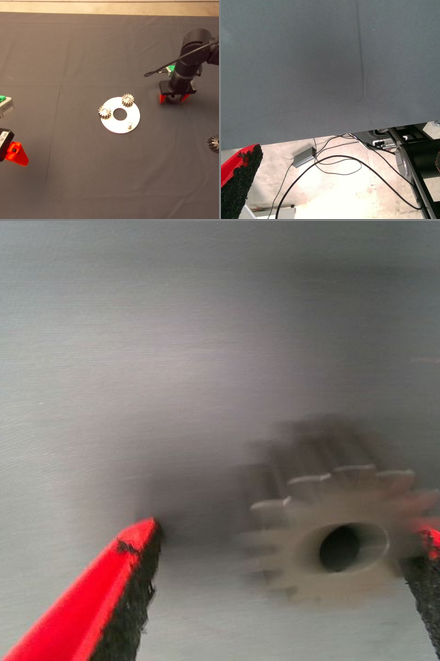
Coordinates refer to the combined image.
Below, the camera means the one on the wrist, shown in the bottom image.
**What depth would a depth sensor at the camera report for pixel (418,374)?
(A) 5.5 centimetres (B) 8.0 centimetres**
(B)

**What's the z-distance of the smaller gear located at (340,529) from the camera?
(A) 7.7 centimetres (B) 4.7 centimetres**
(A)

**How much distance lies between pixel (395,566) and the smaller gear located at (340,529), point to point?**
1.7 centimetres

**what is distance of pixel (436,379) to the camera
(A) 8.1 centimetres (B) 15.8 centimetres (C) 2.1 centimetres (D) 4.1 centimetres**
(A)

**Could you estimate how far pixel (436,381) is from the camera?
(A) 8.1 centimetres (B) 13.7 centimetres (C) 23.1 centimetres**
(A)

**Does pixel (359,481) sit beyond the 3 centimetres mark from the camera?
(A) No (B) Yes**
(B)

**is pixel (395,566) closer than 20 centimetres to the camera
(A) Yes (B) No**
(A)

